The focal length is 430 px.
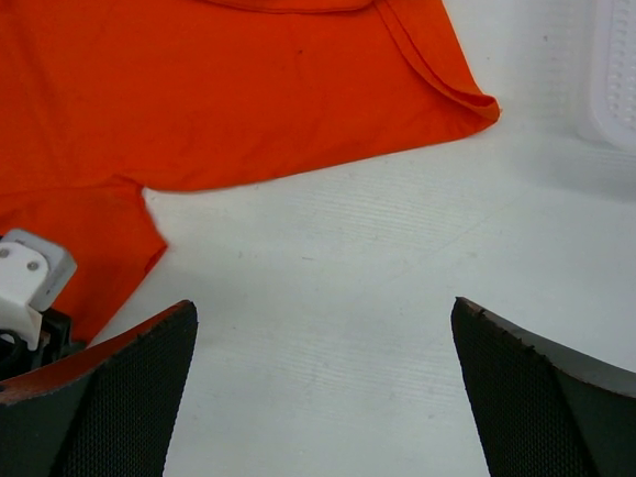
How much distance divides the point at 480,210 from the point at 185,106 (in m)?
0.293

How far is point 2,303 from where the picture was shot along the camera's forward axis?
0.261 meters

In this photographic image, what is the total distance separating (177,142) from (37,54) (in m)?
0.170

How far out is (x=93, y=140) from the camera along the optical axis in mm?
423

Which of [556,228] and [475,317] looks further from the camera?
[556,228]

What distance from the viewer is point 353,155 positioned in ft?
1.309

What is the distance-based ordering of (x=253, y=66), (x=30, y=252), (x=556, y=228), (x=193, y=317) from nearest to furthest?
1. (x=193, y=317)
2. (x=30, y=252)
3. (x=556, y=228)
4. (x=253, y=66)

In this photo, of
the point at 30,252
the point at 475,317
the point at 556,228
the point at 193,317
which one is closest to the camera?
the point at 475,317

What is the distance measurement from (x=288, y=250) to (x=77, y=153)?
0.227 m

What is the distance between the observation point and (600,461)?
68mm

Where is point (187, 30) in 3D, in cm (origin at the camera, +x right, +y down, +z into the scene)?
(-12.6, -20.0, 42.0)

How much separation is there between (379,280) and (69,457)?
331 mm

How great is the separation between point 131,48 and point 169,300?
0.247 m

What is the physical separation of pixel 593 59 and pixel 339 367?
0.361m

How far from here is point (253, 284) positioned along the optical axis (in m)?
0.404

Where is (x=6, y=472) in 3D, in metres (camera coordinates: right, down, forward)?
(-0.045, 0.034, 0.062)

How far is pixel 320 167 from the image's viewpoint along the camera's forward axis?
0.401m

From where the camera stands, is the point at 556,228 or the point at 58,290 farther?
the point at 556,228

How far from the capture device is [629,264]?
1.219 feet

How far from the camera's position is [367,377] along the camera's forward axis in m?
0.390

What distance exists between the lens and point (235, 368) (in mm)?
402

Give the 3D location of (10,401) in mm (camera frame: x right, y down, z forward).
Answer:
(-49, 26, 68)

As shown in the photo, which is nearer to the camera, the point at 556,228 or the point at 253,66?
the point at 556,228
